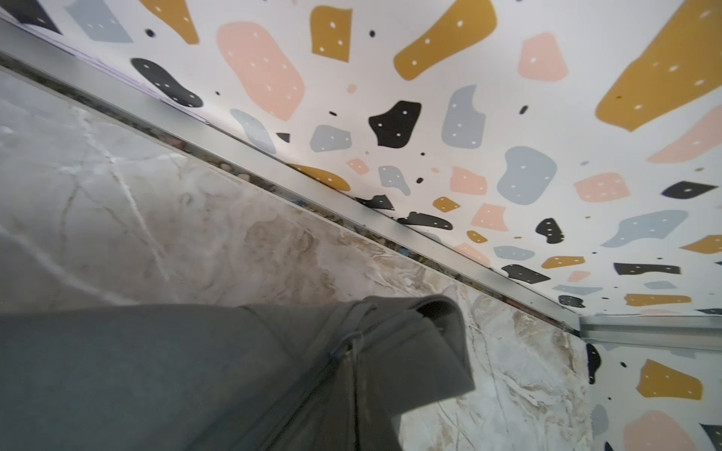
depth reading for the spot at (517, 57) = 11.9 cm
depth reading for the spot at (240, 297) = 17.5 cm
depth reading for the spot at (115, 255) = 15.3 cm
